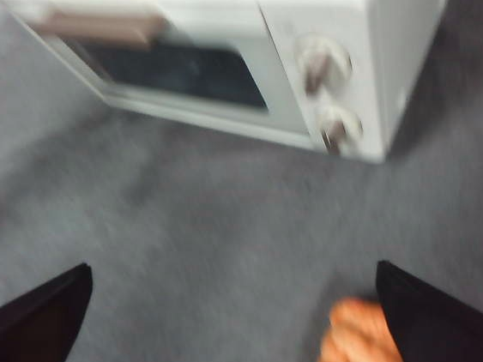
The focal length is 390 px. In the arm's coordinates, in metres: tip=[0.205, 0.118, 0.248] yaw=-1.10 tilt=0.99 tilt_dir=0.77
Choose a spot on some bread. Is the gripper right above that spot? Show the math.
Bread: at (360, 349)
Where the gripper would land: (342, 357)
Offset right in the image ≈ 0.013 m
Offset up in the image ≈ 0.004 m
Image right, in the arm's axes = (cos(yaw), sin(yaw)) = (cos(-1.10), sin(-1.10)) = (0.454, -0.891)
Image up, in the arm's axes = (-sin(yaw), cos(yaw)) = (0.891, 0.454)
Move = offset right × image right + offset up × image up = 0.013 × (0.454, -0.891) + 0.004 × (0.891, 0.454) = (0.009, -0.010) m
Goal = tip + move = (0.205, 0.118) + (0.009, -0.010) = (0.214, 0.108) m
Length of the move = √(0.009² + (-0.010)²) = 0.013 m
Lined up (within 0.02 m)? 0.013 < 0.02, so yes
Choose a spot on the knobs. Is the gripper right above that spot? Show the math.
Knobs: at (326, 63)
Where the gripper would land: (342, 357)
Offset right in the image ≈ 0.033 m (measured parallel to the ground, though from here the point appears left of the landing spot)
Offset up in the image ≈ 0.151 m
Image right, in the arm's axes = (cos(yaw), sin(yaw)) = (cos(-1.10), sin(-1.10)) = (0.454, -0.891)
Image up, in the arm's axes = (-sin(yaw), cos(yaw)) = (0.891, 0.454)
Move = offset right × image right + offset up × image up = 0.033 × (0.454, -0.891) + 0.151 × (0.891, 0.454) = (0.150, 0.039) m
Goal = tip + move = (0.205, 0.118) + (0.150, 0.039) = (0.355, 0.157) m
Length of the move = √(0.150² + 0.039²) = 0.155 m
Lined up (within 0.02 m)? 0.155 ≥ 0.02, so no
